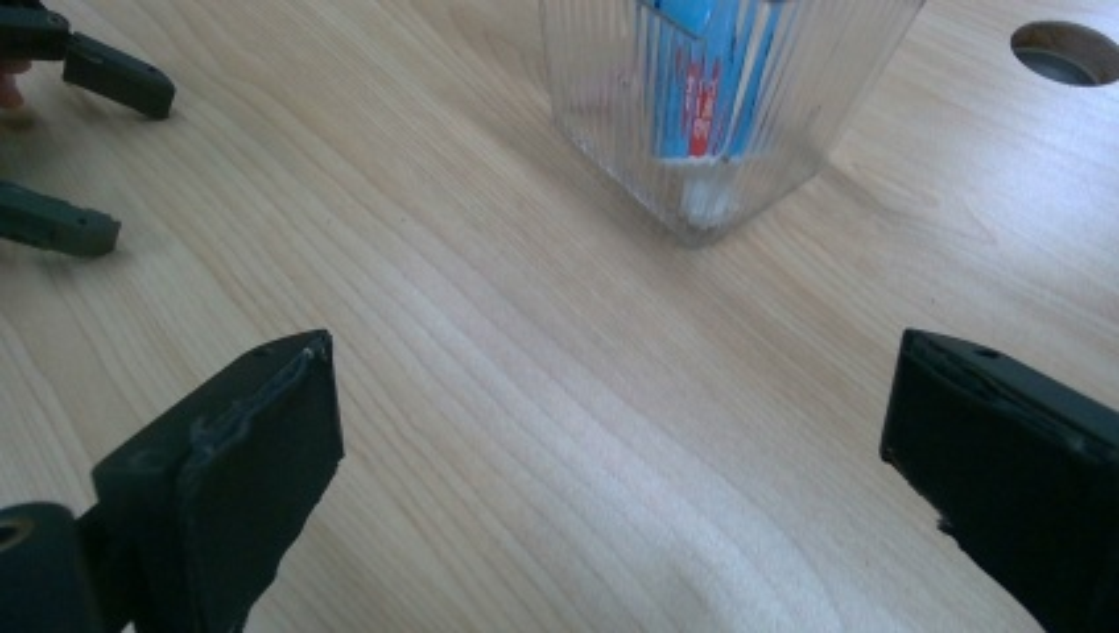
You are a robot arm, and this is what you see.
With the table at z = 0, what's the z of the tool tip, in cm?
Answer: 8.6
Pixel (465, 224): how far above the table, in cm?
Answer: 0.0
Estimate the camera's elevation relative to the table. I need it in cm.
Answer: 18.7
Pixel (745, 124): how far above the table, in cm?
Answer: 6.2
